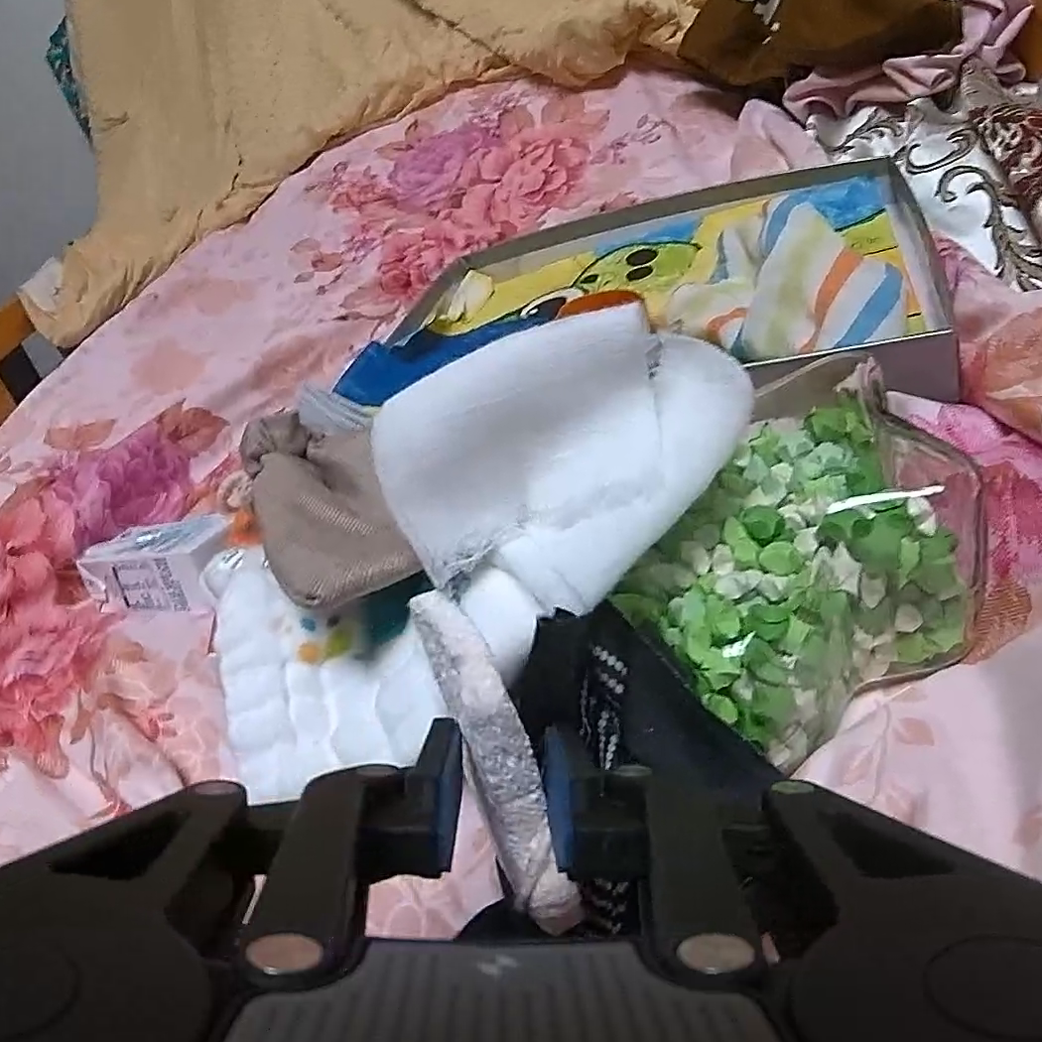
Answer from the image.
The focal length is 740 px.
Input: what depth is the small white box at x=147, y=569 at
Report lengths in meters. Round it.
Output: The small white box at x=147, y=569 sits about 0.37 meters away.
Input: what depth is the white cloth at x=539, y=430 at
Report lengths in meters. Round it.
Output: The white cloth at x=539, y=430 sits about 0.21 meters away.
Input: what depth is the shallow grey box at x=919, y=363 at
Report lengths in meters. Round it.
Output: The shallow grey box at x=919, y=363 sits about 0.25 meters away.
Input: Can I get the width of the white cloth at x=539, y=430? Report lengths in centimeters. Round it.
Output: Just about 6 centimeters.
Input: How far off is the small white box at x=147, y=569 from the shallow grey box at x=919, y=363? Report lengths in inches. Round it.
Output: Roughly 15 inches.
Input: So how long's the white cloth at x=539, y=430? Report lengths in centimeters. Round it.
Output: I'd say 8 centimeters.
